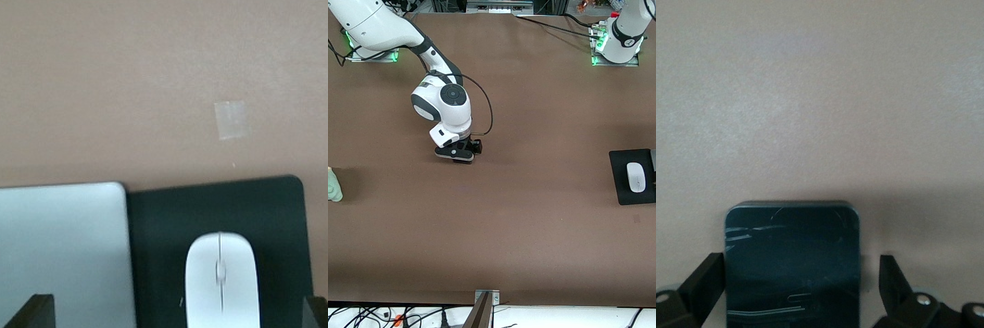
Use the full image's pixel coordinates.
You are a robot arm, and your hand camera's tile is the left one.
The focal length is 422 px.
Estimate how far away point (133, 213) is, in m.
0.352
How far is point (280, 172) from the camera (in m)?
0.345
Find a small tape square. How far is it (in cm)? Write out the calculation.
Pixel: (230, 119)
Opposite edges: (228, 101), (235, 138)
Apparent size = sqrt((235 - 228)^2 + (138 - 101)^2) = 38 px
Physical size: about 3.1 cm
Depth = focal length * physical size / apparent size = 422 * 3.1 / 38 = 34.4 cm
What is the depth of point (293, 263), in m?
0.346
